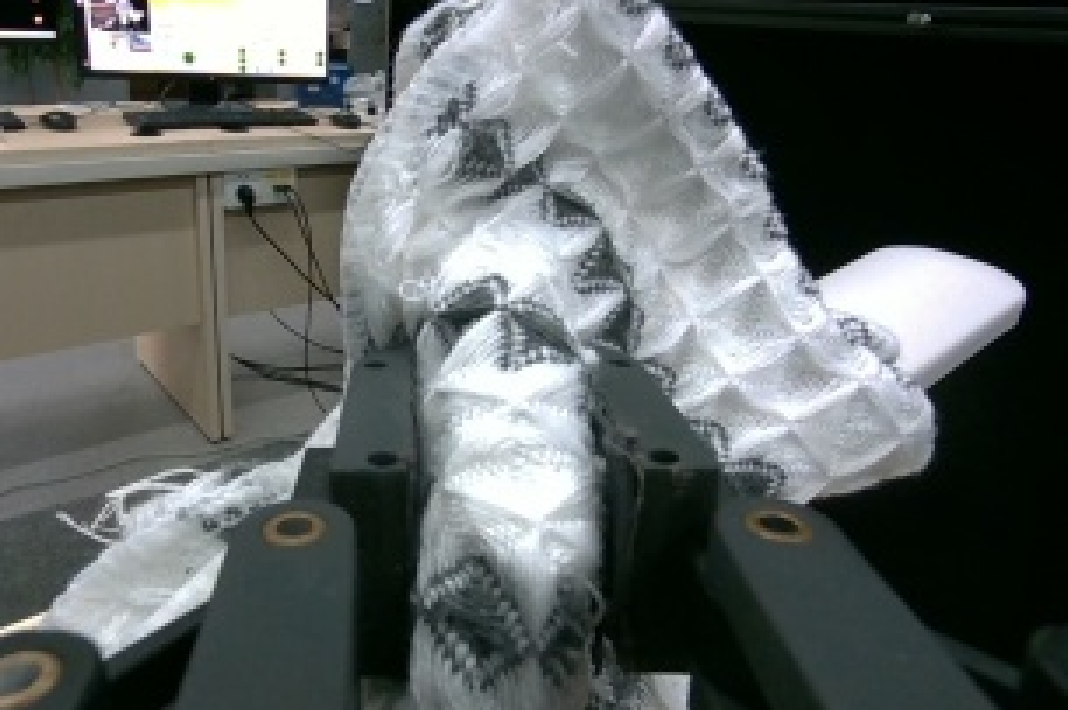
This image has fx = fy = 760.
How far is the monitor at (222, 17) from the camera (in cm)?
176.1
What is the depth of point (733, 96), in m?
1.174
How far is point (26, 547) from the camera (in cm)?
149.3
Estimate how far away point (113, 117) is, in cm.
169.1
